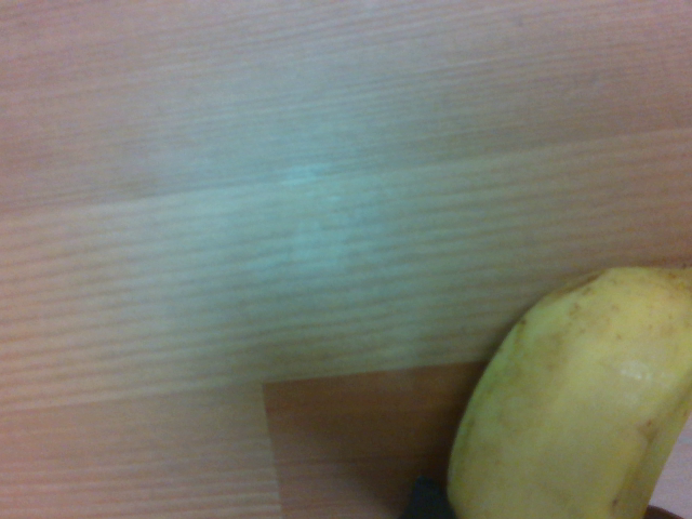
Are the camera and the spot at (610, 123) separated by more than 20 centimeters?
no
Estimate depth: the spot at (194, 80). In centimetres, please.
12.1 centimeters
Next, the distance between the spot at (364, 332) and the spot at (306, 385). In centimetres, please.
1.6 centimeters
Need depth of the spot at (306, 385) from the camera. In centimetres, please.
12.8 centimeters
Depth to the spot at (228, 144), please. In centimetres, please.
12.2 centimeters
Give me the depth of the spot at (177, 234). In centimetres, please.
12.5 centimeters
